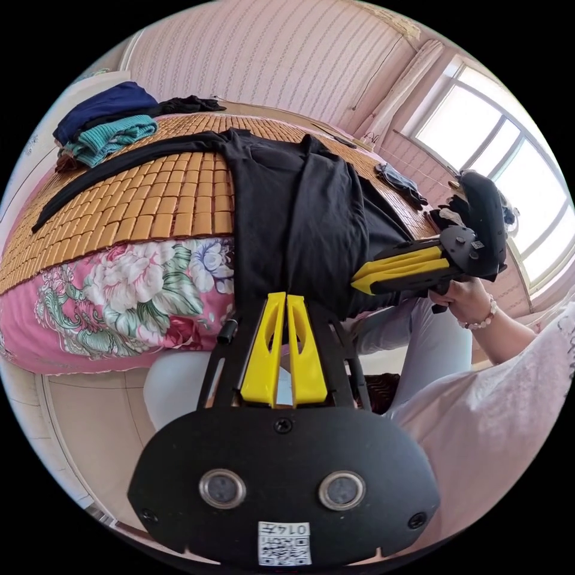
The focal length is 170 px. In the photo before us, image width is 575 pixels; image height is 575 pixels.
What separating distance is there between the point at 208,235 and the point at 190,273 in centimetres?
4.9

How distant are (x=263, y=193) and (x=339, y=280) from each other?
0.529 ft

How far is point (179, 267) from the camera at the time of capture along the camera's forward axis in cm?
14.8

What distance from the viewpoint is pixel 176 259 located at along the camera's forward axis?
0.487 feet

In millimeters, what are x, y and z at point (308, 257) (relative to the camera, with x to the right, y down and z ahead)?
(22, -41, 194)

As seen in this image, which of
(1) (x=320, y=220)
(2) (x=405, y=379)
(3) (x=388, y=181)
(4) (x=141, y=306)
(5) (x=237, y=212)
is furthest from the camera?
(3) (x=388, y=181)

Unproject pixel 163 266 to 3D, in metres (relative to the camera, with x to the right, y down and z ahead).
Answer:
(-0.126, -0.026, 0.141)

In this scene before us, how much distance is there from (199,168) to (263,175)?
4.48 inches

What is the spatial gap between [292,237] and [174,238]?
5.32 inches

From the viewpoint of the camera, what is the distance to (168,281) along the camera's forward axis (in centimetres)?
14.0

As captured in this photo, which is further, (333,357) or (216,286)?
(216,286)

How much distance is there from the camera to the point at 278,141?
0.399m

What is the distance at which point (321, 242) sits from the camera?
0.209 m

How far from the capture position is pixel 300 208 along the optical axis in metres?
0.219

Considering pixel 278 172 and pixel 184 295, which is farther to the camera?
pixel 278 172

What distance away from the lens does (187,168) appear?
0.683ft

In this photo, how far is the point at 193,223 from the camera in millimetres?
168

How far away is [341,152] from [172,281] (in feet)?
2.761

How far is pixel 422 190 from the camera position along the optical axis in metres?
1.187

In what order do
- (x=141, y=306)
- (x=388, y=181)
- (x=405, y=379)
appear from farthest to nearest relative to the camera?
(x=388, y=181) → (x=405, y=379) → (x=141, y=306)

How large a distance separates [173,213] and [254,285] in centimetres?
13.7

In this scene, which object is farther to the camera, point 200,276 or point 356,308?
point 356,308

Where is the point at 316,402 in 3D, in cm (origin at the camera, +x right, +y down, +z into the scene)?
(1.1, 4.4, 5.9)
